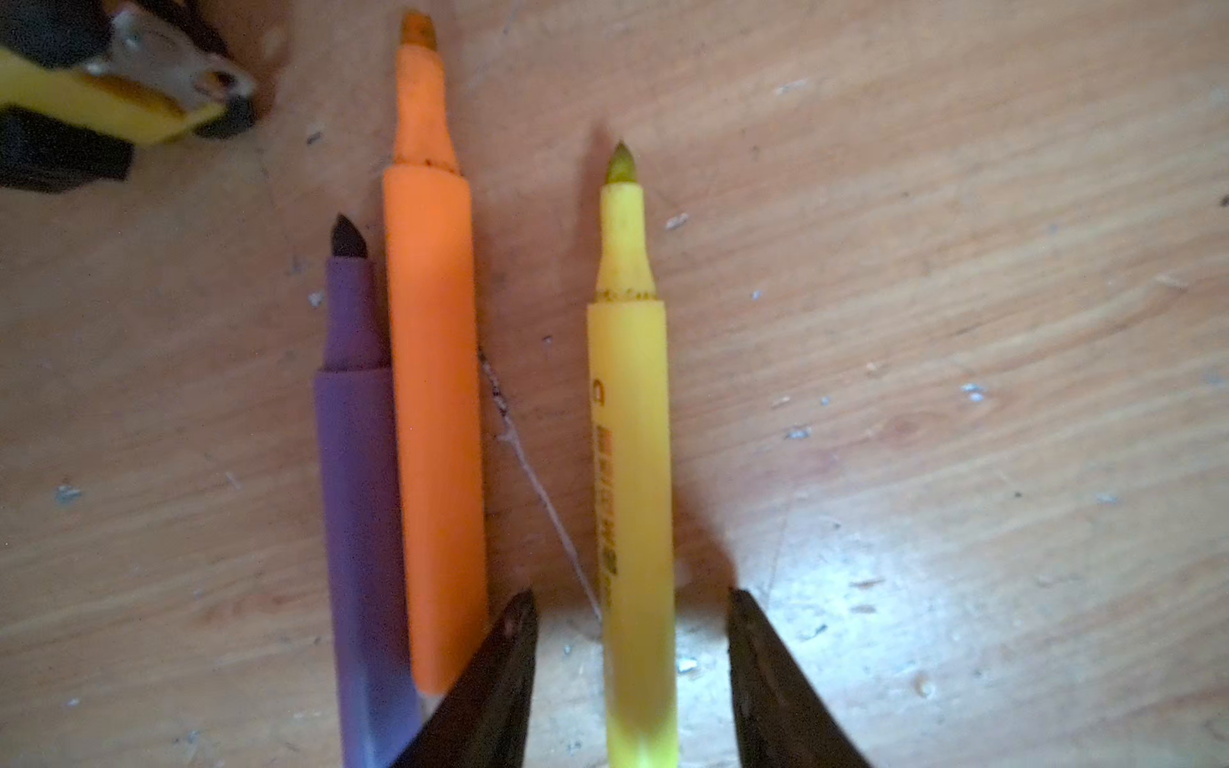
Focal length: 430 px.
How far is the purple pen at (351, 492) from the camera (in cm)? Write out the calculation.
Real size ≈ 1.4 cm
Endpoints: (323, 495), (399, 488)
Size in the image = √((399 − 323)² + (495 − 488)²) = 76 px
Depth = focal length × real size ÷ size in the image = 430 × 1.4 ÷ 76 = 7.9 cm
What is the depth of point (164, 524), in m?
0.098
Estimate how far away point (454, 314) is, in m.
0.081
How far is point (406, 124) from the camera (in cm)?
7.7
